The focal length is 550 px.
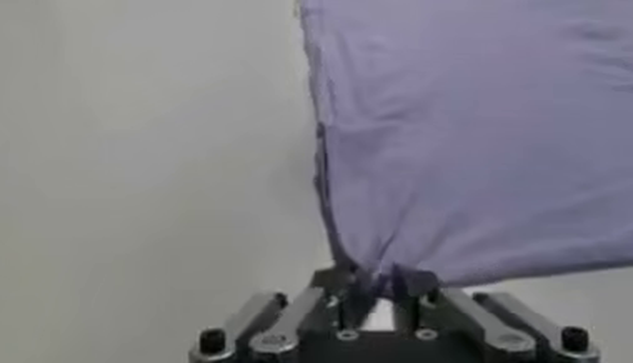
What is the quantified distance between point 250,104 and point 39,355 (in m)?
0.19

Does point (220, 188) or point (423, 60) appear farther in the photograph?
point (423, 60)

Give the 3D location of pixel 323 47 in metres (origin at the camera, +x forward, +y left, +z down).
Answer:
(0.404, -0.006, -0.100)

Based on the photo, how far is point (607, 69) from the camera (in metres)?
0.36

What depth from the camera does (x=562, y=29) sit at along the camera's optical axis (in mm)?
415

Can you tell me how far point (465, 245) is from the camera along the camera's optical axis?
262 millimetres

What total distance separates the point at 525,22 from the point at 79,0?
0.41 meters

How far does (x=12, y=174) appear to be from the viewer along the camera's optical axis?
308mm

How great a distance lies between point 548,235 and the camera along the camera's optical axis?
24.6cm

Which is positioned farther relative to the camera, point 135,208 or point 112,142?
point 112,142

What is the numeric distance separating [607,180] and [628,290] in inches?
2.80

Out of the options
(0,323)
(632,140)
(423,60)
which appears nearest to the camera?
(0,323)

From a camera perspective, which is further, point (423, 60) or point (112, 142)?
point (423, 60)

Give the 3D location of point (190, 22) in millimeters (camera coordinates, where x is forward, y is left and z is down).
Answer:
(467, 107, -136)

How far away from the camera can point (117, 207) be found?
281 mm

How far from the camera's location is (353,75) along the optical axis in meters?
0.37

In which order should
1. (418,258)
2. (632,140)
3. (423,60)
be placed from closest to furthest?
(418,258)
(632,140)
(423,60)

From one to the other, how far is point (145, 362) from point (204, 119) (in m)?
0.17

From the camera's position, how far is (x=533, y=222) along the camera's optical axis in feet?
0.82

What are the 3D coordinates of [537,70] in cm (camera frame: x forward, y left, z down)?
(36.3, -15.1, -7.5)

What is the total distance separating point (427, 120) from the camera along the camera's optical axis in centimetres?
32.2

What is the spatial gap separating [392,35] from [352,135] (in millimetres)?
147

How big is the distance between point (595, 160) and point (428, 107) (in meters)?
0.10
